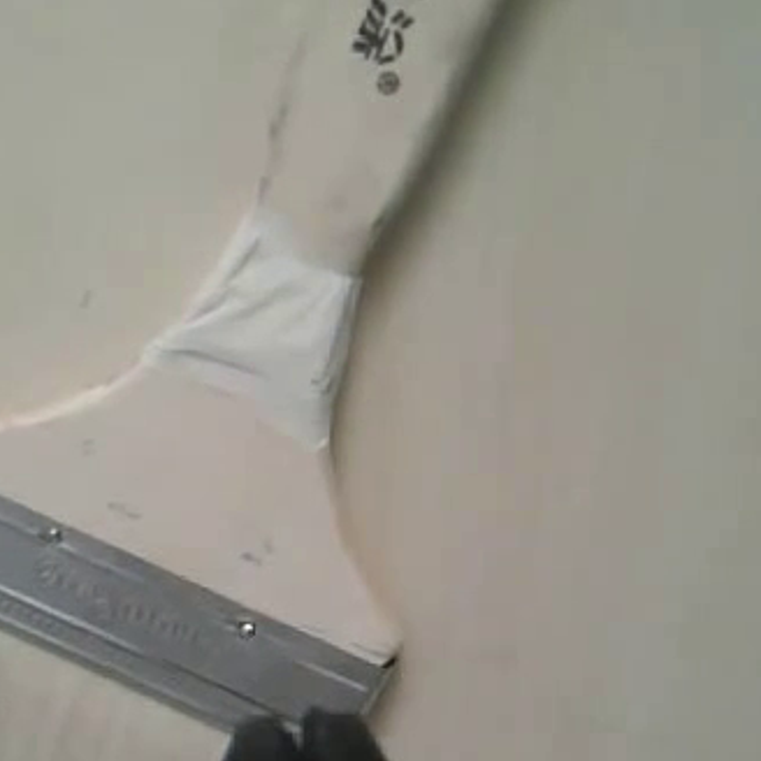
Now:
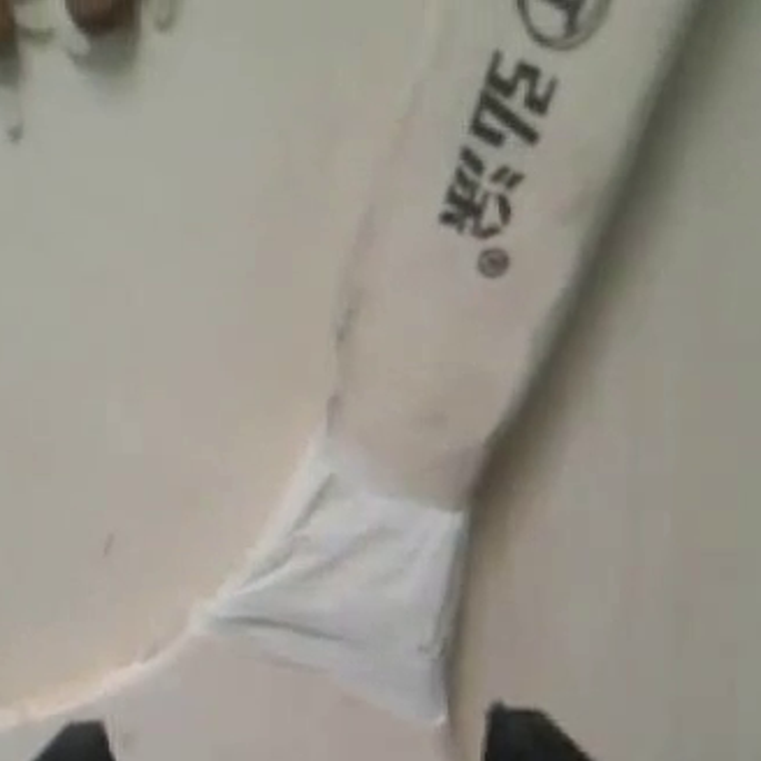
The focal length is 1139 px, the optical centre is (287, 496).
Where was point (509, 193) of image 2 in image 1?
[403, 32]
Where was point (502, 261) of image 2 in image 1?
[394, 82]
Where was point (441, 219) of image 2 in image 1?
[354, 46]
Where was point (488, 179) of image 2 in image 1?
[389, 20]
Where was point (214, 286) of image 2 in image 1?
[187, 96]
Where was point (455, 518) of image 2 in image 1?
[348, 282]
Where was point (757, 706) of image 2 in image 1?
[557, 461]
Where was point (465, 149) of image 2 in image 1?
out of view
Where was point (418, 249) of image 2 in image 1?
[335, 68]
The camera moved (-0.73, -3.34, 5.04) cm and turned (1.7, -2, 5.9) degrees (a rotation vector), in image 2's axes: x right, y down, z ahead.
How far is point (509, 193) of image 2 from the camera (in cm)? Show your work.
Match in image 1: (403, 32)
Lens distortion: small
Without the rotation = (403, 32) rotated by (-1.7, 2, -5.9) degrees = (395, 58)
Shift in y = 58 − 193 = -135 px
Pixels from centre = 58 − 496 = -438 px
Depth = (focal length × move down − pixels from centre × move ahead) / shift = (1139 × (-3.34) − (-438) × 5.04) / (-135) = (-3804.26 − (-2207.52)) / (-135) = -1596.74 / (-135) = 11.8 cm
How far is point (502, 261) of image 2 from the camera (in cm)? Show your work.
Match in image 1: (394, 82)
Lens distortion: small
Without the rotation = (394, 82) rotated by (-1.7, 2, -5.9) degrees = (392, 108)
Shift in y = 108 − 261 = -153 px
Pixels from centre = 108 − 496 = -388 px
Depth = (focal length × move down − pixels from centre × move ahead) / shift = (1139 × (-3.34) − (-388) × 5.04) / (-153) = (-3804.26 − (-1955.52)) / (-153) = -1848.74 / (-153) = 12.1 cm
